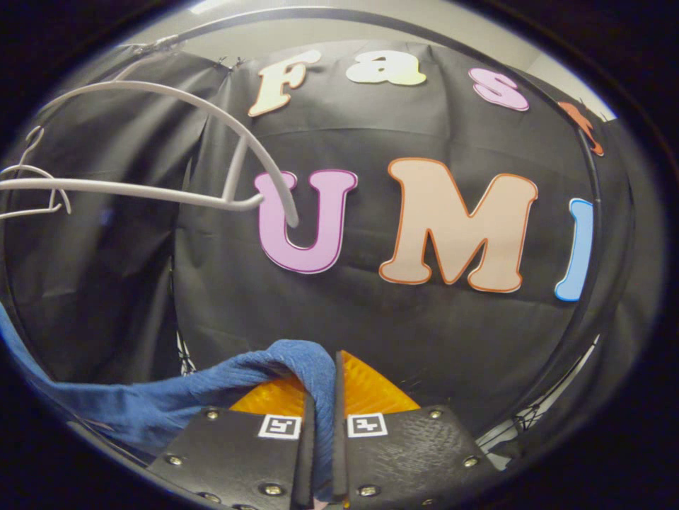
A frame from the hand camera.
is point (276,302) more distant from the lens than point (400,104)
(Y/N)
Y.
